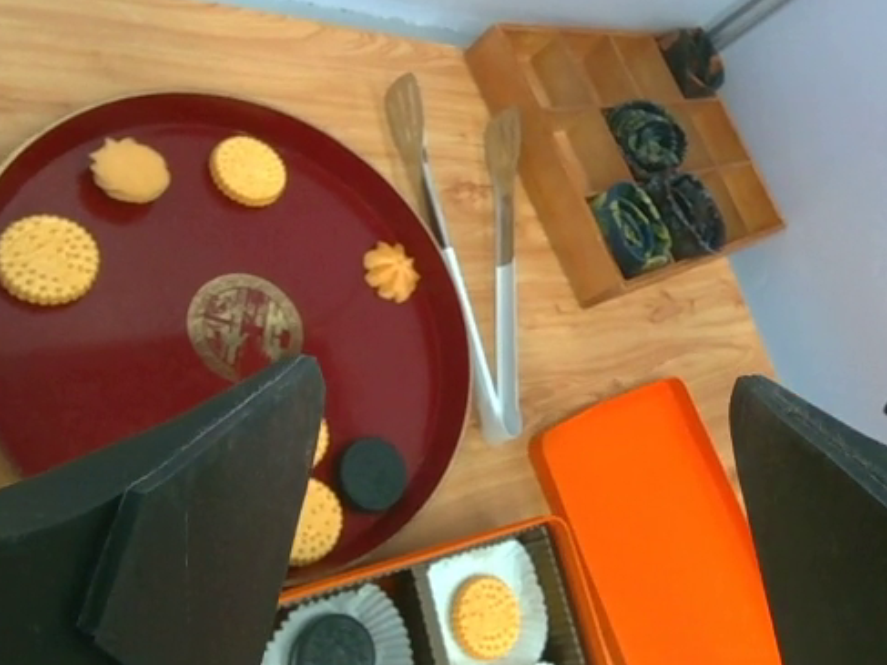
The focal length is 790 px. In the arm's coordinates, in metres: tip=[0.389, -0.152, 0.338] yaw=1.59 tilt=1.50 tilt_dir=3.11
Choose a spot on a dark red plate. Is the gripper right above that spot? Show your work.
Dark red plate: at (230, 286)
Going straight down, the gripper lands at: (95, 631)
Error right in the image ≈ 0.015 m
Error up in the image ≈ 0.196 m
Image right, in the arm's axes = (cos(yaw), sin(yaw)) = (cos(1.59), sin(1.59)) = (-0.019, 1.000)
Image up, in the arm's axes = (-sin(yaw), cos(yaw)) = (-1.000, -0.019)
Move = error right * image right + error up * image up = 0.015 * (-0.019, 1.000) + 0.196 * (-1.000, -0.019) = (-0.196, 0.011) m
Target = tip + move = (0.389, -0.152) + (-0.196, 0.011) = (0.193, -0.141) m
Distance to move = sqrt((-0.196)^2 + 0.011^2) = 0.196 m
Lined up (within 0.02 m)? 0.196 >= 0.02, so no
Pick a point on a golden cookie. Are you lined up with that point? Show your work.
Golden cookie: at (48, 250)
Going straight down, the gripper lands at: (95, 631)
Error right in the image ≈ -0.082 m
Error up in the image ≈ 0.169 m
Image right, in the arm's axes = (cos(yaw), sin(yaw)) = (cos(1.59), sin(1.59)) = (-0.019, 1.000)
Image up, in the arm's axes = (-sin(yaw), cos(yaw)) = (-1.000, -0.019)
Move = error right * image right + error up * image up = -0.082 * (-0.019, 1.000) + 0.169 * (-1.000, -0.019) = (-0.167, -0.085) m
Target = tip + move = (0.389, -0.152) + (-0.167, -0.085) = (0.222, -0.237) m
Distance to move = sqrt((-0.167)^2 + (-0.085)^2) = 0.187 m
Lined up (within 0.02 m)? 0.187 >= 0.02, so no
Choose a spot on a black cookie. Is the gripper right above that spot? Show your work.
Black cookie: at (332, 660)
Going straight down, the gripper lands at: (95, 631)
Error right in the image ≈ 0.118 m
Error up in the image ≈ 0.001 m
Image right, in the arm's axes = (cos(yaw), sin(yaw)) = (cos(1.59), sin(1.59)) = (-0.019, 1.000)
Image up, in the arm's axes = (-sin(yaw), cos(yaw)) = (-1.000, -0.019)
Move = error right * image right + error up * image up = 0.118 * (-0.019, 1.000) + 0.001 * (-1.000, -0.019) = (-0.003, 0.118) m
Target = tip + move = (0.389, -0.152) + (-0.003, 0.118) = (0.386, -0.034) m
Distance to move = sqrt((-0.003)^2 + 0.118^2) = 0.118 m
Lined up (within 0.02 m)? 0.118 >= 0.02, so no
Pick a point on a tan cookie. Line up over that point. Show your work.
Tan cookie: at (487, 613)
Going straight down, the gripper lands at: (95, 631)
Error right in the image ≈ 0.218 m
Error up in the image ≈ 0.041 m
Image right, in the arm's axes = (cos(yaw), sin(yaw)) = (cos(1.59), sin(1.59)) = (-0.019, 1.000)
Image up, in the arm's axes = (-sin(yaw), cos(yaw)) = (-1.000, -0.019)
Move = error right * image right + error up * image up = 0.218 * (-0.019, 1.000) + 0.041 * (-1.000, -0.019) = (-0.045, 0.217) m
Target = tip + move = (0.389, -0.152) + (-0.045, 0.217) = (0.344, 0.065) m
Distance to move = sqrt((-0.045)^2 + 0.217^2) = 0.222 m
Already lined up (within 0.02 m)? 0.222 >= 0.02, so no
